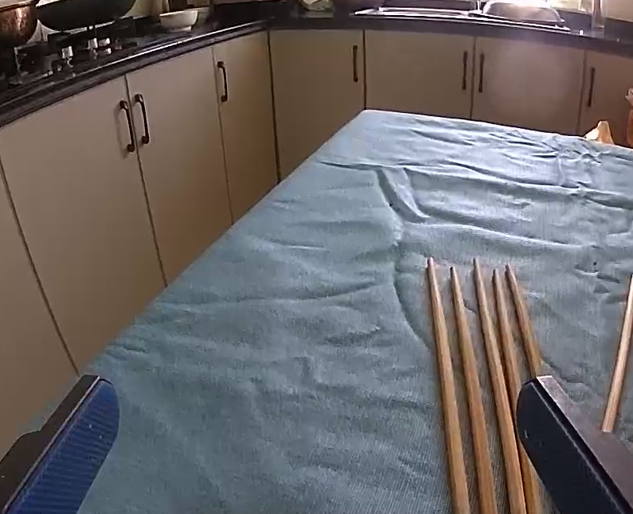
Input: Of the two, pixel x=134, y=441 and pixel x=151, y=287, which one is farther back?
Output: Pixel x=151, y=287
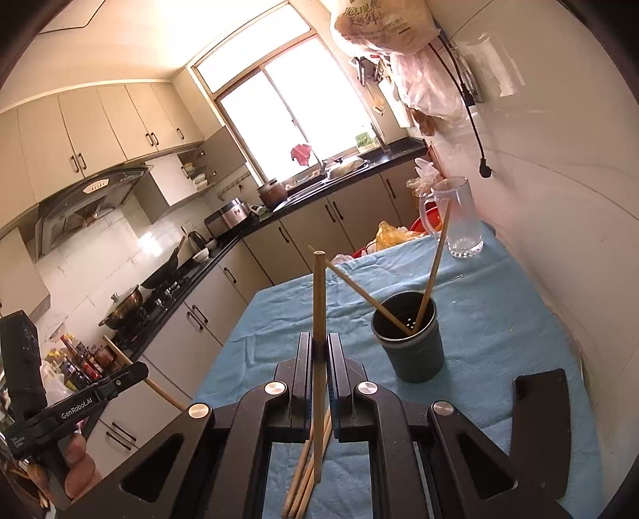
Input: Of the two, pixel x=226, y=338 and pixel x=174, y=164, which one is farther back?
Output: Pixel x=174, y=164
